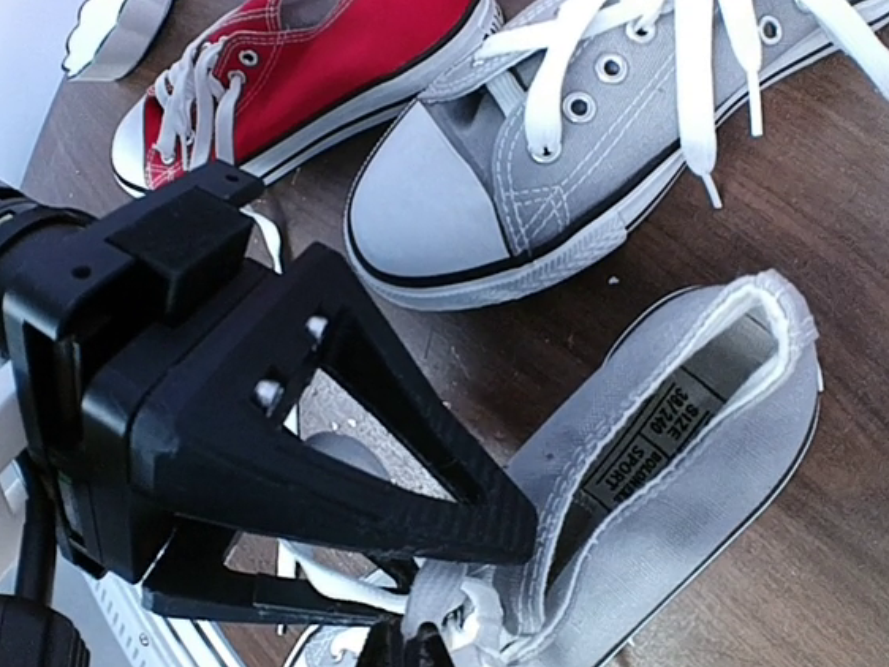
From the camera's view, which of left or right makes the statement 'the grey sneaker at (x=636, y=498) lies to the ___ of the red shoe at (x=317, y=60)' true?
Right
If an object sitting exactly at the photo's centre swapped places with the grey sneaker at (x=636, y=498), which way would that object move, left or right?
Right
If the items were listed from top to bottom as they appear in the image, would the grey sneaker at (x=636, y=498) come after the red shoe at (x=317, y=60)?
Yes
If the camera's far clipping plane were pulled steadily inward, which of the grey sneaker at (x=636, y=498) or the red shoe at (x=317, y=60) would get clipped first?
The red shoe
